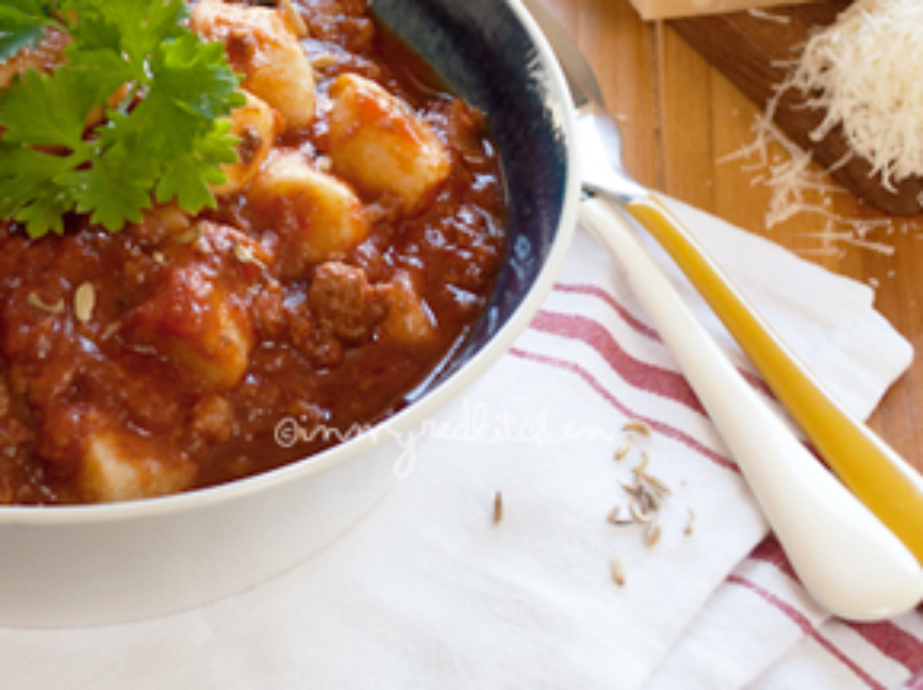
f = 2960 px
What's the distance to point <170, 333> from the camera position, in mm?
about 526 mm
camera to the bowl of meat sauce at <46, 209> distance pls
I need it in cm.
about 53.2 cm
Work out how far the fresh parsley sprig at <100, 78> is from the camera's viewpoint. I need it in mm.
about 526 mm
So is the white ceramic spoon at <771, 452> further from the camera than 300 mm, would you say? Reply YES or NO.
YES
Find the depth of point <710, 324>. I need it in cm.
about 61.0 cm
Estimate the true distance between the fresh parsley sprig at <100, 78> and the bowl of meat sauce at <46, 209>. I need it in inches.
about 1.0 in
